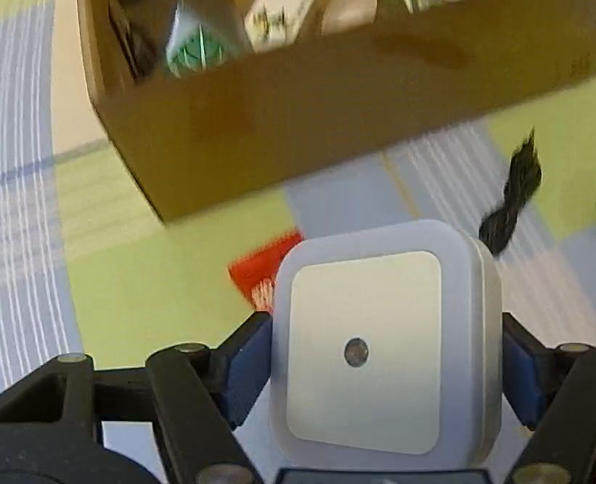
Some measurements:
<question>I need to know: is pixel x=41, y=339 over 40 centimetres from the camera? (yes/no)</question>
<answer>No</answer>
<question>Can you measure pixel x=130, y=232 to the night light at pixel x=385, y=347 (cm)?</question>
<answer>24.3 centimetres</answer>
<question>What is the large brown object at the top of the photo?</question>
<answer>It is an open cardboard box with some items inside.</answer>
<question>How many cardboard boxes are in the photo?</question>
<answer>There is one cardboard box.</answer>
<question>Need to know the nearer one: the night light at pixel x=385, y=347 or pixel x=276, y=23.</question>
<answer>The night light at pixel x=385, y=347</answer>
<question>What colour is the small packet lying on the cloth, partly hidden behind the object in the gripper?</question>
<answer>Red with some white</answer>
